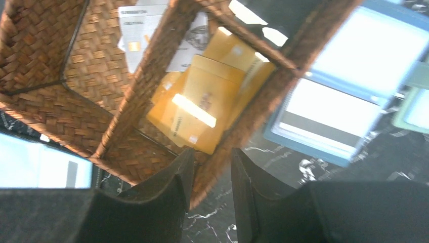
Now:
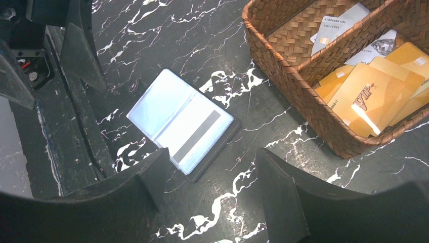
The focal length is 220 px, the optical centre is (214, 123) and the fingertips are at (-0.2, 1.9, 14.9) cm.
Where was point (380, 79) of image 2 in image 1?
[205, 82]
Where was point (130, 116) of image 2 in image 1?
out of view
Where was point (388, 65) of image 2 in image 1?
[208, 62]
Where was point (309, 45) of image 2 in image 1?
[121, 55]
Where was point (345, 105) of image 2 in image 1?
[189, 118]
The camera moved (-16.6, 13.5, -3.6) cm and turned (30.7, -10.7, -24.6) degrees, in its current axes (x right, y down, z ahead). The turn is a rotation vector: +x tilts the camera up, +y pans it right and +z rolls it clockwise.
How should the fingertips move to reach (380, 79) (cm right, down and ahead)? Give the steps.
Match in image 1: (205, 82)
Lens distortion: small
Without the rotation = (205, 82) rotated by (-30.7, 10.7, 24.6) degrees = (239, 210)
Shift in x = 239 - 380 = -141 px
Pixels from centre = 239 - 214 = 25 px
Depth = (focal length · move right - pixels from centre · move ahead) / shift = (220 · (-16.6) - 25 · (-3.6)) / (-141) = (-3652 - (-90)) / (-141) = -3562 / (-141) = 25.3 cm
Right of the camera ≈ 19.4 cm
Down from the camera ≈ -5.2 cm
From the fingertips = (right, down, depth) - fingertips = (19.4, -5.2, 25.3) - (-0.2, 1.9, 14.9) = (19.6, -7.1, 10.4) cm
Between the fingers? no
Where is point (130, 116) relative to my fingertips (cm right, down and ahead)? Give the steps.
Match in image 1: out of view, so can't triangulate
Estimated depth ≈ 33.4 cm
Right of the camera = (x - centre x) · depth / focal length = (130 - 214) · 33.4 / 220 = -12.8 cm
Down from the camera = (y - centre y) · depth / focal length = (116 - 123) · 33.4 / 220 = -1.1 cm
From the fingertips = (right, down, depth) - fingertips = (-12.8, -1.1, 33.4) - (-0.2, 1.9, 14.9) = (-12.6, -3.0, 18.5) cm
Between the fingers? no
